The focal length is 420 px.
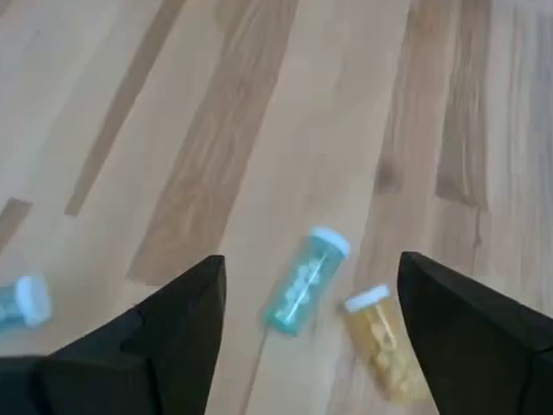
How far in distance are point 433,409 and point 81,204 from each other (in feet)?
0.804

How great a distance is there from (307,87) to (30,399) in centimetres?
30.0

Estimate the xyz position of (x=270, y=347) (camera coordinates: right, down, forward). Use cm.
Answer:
(-0.4, 8.2, 24.2)

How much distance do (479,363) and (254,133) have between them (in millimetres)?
240

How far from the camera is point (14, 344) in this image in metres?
0.226

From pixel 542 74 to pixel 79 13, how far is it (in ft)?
1.241

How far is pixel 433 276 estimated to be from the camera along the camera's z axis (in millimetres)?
89

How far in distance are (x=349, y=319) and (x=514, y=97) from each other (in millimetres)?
230

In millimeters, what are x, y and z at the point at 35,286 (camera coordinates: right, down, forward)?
(-133, 43, 225)

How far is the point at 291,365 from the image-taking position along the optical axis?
240 mm

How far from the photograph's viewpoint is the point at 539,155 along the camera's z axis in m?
0.316

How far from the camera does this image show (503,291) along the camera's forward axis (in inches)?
10.73

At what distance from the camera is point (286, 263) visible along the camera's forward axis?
0.858ft

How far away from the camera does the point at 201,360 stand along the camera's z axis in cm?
8.3

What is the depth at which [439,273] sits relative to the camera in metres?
0.092

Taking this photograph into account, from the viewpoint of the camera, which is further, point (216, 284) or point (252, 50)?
point (252, 50)

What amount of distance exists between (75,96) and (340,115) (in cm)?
18.9

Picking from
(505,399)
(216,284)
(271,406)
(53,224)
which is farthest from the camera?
(53,224)

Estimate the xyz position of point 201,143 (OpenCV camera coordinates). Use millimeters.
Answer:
(-52, -44, 284)

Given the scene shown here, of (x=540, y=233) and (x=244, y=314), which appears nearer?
(x=244, y=314)

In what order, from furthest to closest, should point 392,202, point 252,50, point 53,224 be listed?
point 252,50, point 392,202, point 53,224

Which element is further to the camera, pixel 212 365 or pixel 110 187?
pixel 110 187

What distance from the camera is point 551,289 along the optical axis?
0.277 metres
